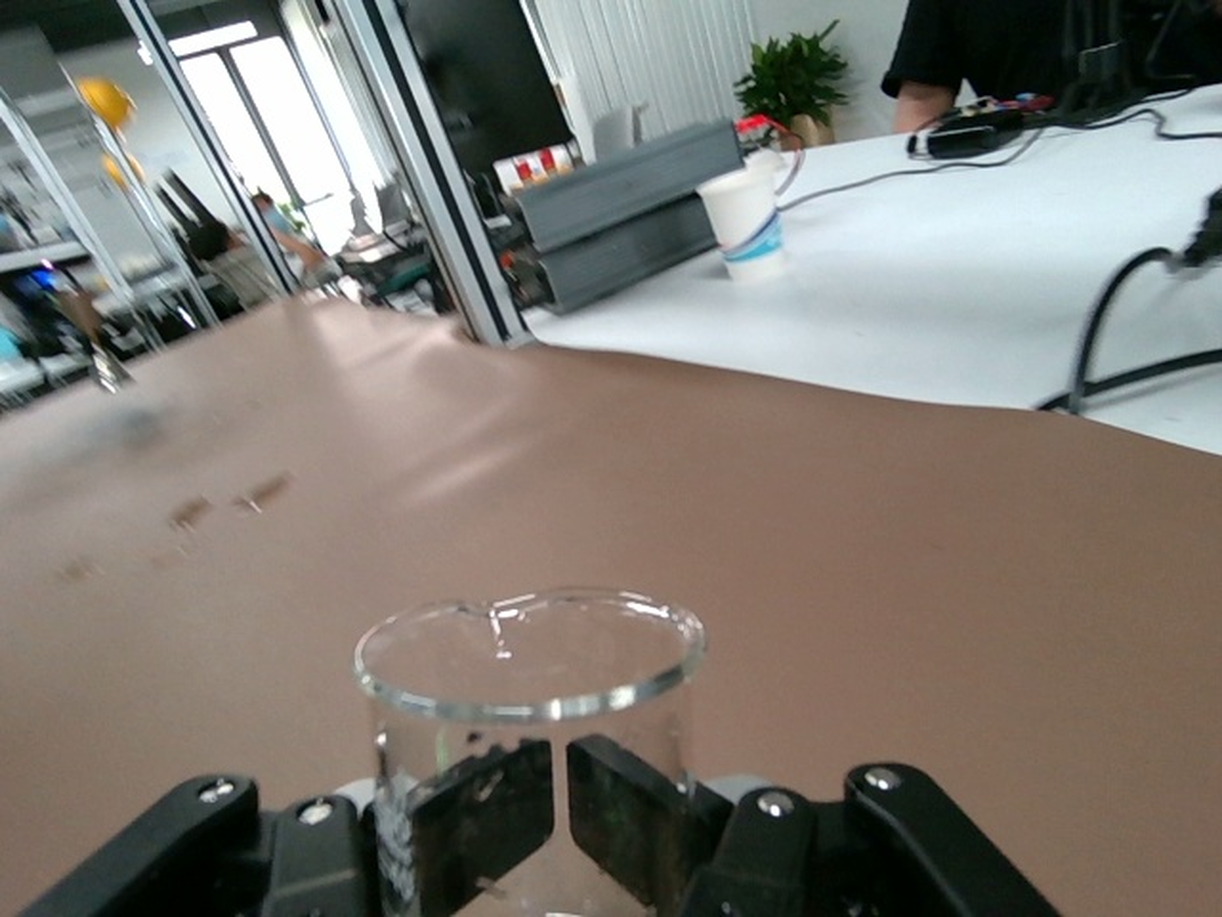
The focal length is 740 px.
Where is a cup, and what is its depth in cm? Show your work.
Position in the image: (739, 199)
Opposite edges: (734, 172), (748, 278)
Size in pixels = sqrt((748 - 734)^2 + (278 - 172)^2) = 107 px
True size ≈ 9.1 cm
Depth = focal length * true size / size in pixels = 740 * 9.1 / 107 = 62.9 cm
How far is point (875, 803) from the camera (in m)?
0.098
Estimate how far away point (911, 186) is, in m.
0.772
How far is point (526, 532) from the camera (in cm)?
37.5
